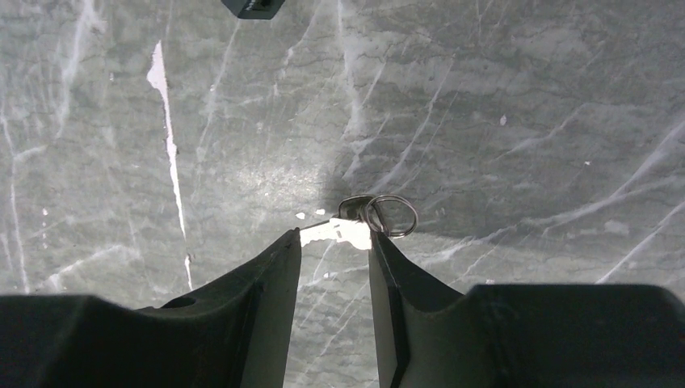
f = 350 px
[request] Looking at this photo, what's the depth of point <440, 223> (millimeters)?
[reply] about 154 millimeters
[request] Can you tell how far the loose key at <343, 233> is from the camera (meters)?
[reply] about 0.169 meters
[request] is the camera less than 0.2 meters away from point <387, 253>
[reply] yes
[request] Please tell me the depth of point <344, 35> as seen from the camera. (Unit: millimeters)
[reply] about 132 millimeters
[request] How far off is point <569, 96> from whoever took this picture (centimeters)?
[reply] about 12.2 centimeters
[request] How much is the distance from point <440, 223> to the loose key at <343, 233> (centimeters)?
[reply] about 4.6 centimeters
